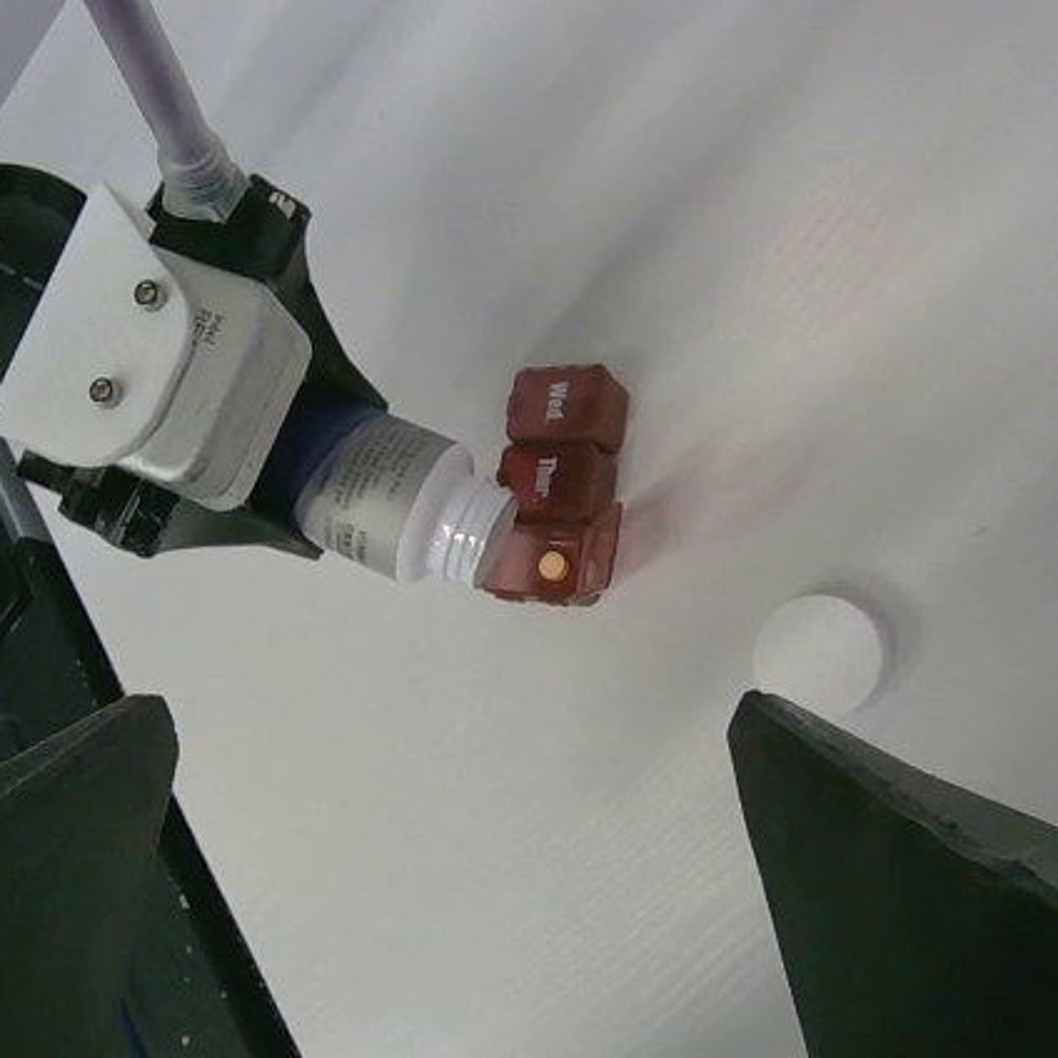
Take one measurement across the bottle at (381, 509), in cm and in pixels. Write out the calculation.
True span ≈ 4.8 cm
Endpoints: (358, 563), (419, 427)
Span in the image = √((419 - 358)² + (563 - 427)²) = 149 px
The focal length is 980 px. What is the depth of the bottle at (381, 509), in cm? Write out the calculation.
Distance from the camera = focal length × true span / span in the image = 980 × 4.8 / 149 = 31.6 cm
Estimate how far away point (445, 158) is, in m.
0.438
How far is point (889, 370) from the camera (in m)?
0.310
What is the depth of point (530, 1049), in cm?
33.5
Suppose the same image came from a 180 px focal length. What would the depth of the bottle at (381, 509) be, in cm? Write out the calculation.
Distance from the camera = focal length × true span / span in the image = 180 × 4.8 / 149 = 5.8 cm
